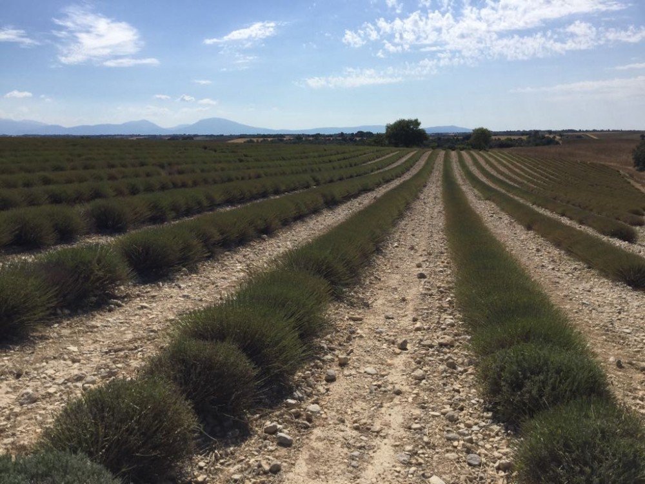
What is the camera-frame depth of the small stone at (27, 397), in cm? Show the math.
Edge pixels: (18, 398), (38, 398)
Physical size across the line of sight ~ 16.9 cm
Apparent size = 38 - 18 = 20 px
Focal length ~ 470 px
Depth = focal length * physical size / apparent size = 470 * 16.9 / 20 = 397.1 cm
